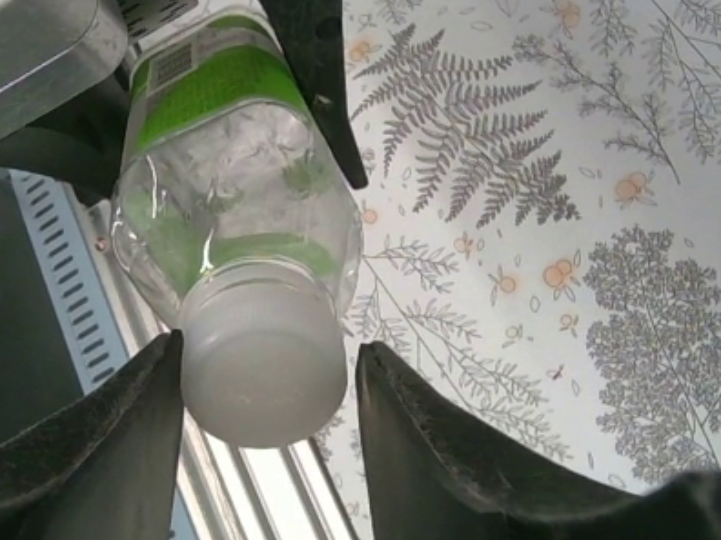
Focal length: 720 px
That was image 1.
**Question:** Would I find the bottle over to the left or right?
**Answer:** Left.

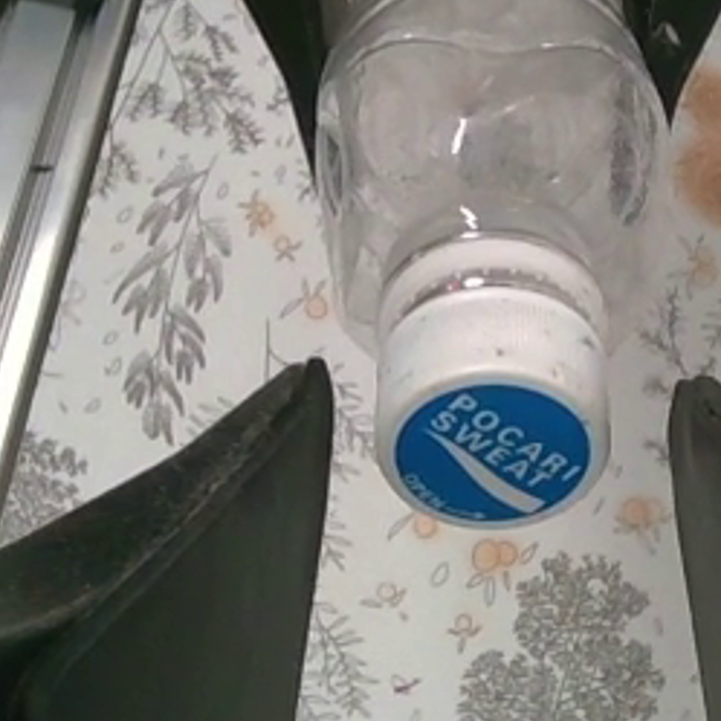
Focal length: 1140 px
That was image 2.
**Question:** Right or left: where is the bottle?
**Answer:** Right.

